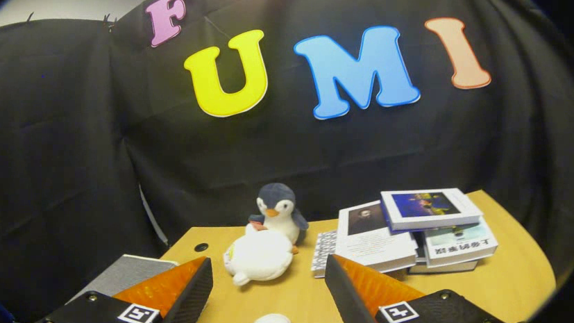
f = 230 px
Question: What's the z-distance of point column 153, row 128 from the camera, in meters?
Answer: 0.895 m from the camera.

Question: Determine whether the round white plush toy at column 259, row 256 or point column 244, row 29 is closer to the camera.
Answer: The round white plush toy at column 259, row 256, it seems.

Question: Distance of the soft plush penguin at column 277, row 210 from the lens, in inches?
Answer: The camera is 22.4 in from the soft plush penguin at column 277, row 210.

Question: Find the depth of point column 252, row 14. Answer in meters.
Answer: Depth: 0.644 m.

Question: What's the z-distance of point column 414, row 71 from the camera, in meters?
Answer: Somewhere near 0.561 m.

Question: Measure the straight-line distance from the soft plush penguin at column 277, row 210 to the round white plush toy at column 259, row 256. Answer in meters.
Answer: 0.144 m or so.

